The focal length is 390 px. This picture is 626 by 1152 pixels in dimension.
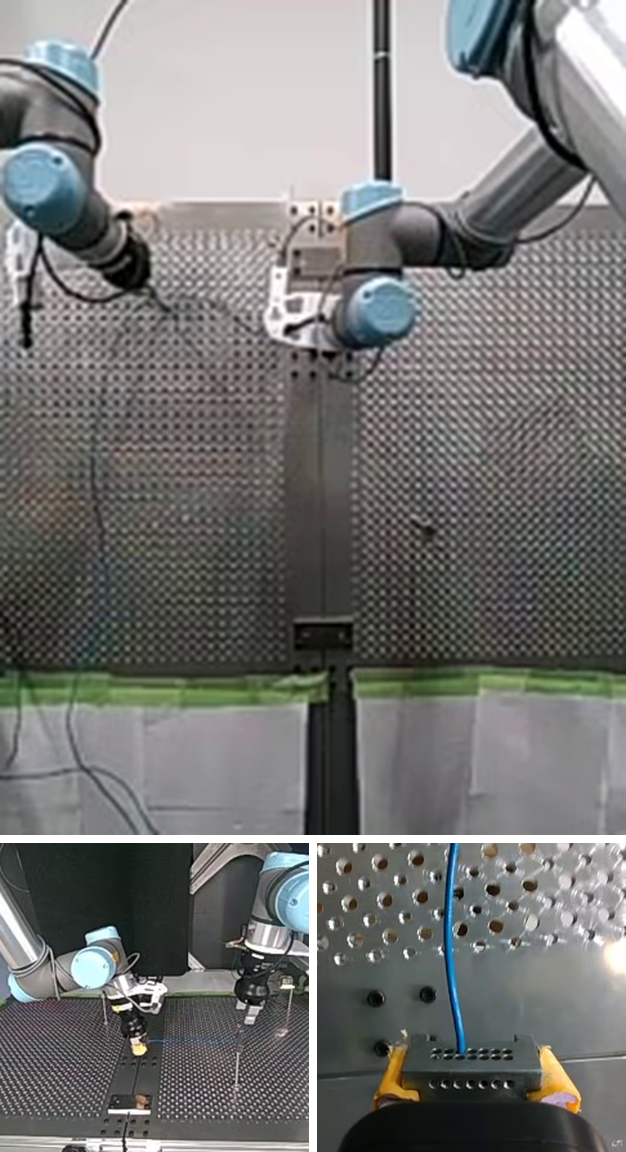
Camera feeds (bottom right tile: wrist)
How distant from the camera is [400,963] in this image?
221 millimetres

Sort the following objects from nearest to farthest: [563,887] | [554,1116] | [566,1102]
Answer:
[554,1116], [566,1102], [563,887]

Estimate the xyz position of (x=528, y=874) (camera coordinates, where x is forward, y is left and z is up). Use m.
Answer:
(0.213, -0.031, 0.066)

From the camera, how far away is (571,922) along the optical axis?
215 millimetres

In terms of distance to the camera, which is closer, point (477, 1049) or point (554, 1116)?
point (554, 1116)

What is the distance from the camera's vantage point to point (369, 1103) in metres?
0.234

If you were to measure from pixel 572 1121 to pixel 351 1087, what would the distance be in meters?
0.182

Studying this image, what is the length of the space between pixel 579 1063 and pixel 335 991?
0.148m

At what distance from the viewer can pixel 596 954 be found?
0.218 metres

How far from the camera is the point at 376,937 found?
0.721 feet

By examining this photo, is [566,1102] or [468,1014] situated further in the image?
[468,1014]

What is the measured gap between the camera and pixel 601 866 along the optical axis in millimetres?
211

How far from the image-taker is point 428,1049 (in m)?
0.121

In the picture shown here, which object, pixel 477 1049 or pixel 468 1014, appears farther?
pixel 468 1014

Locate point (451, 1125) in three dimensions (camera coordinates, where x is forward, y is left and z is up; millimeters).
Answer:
(77, 4, -26)

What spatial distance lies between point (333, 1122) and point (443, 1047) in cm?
15.0

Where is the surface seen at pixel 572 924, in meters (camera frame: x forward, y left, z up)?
(0.216, -0.056, 0.040)

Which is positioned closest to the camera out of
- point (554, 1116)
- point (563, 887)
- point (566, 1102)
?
point (554, 1116)

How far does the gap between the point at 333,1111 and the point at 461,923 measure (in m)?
0.138

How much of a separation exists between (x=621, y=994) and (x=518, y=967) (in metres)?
0.060

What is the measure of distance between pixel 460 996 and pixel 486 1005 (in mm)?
16

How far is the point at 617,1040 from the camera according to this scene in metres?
0.224

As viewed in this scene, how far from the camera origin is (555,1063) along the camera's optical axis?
12.6cm
